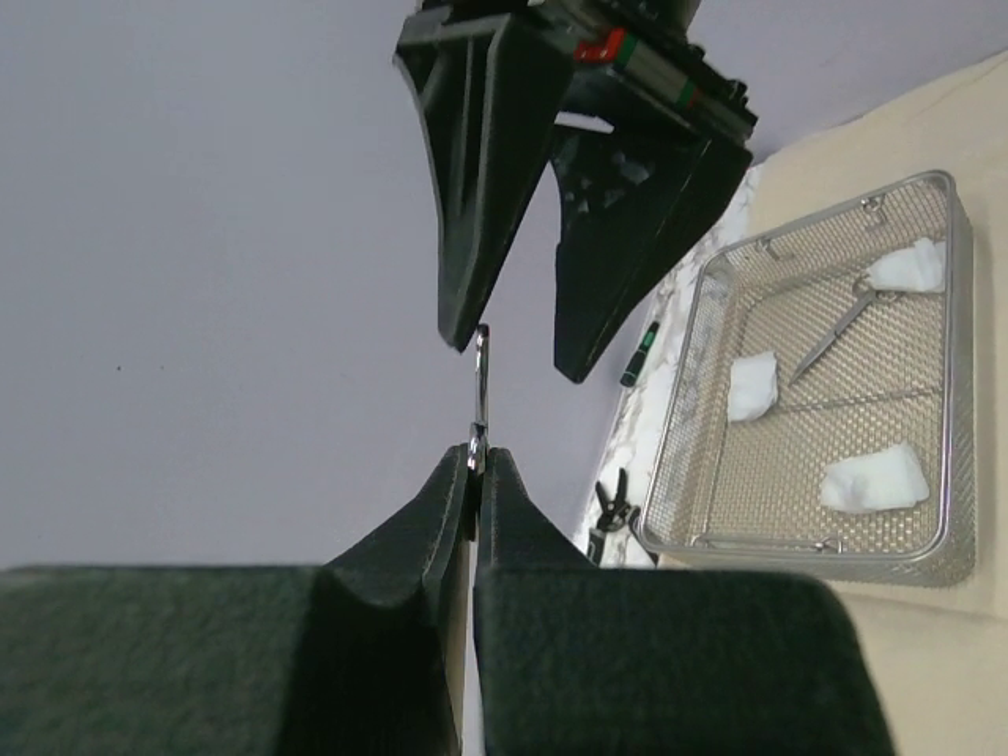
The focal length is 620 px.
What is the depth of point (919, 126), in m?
0.651
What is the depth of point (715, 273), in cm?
69.8
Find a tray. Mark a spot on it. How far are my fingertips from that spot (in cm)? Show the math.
Where the fingertips would meet: pixel (481, 464), depth ≈ 14.9 cm
Tray: pixel (733, 496), depth ≈ 58.6 cm
Ahead = object depth - fingertip depth = 58.6 - 14.9 = 43.7 cm
Right of the fingertips ≈ 22.0 cm
Down from the fingertips ≈ 8.7 cm
Straight-line distance = sqrt(ahead^2 + right^2 + down^2) = sqrt(43.7^2 + 22.0^2 + 8.7^2) = 49.7 cm
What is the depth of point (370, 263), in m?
0.620
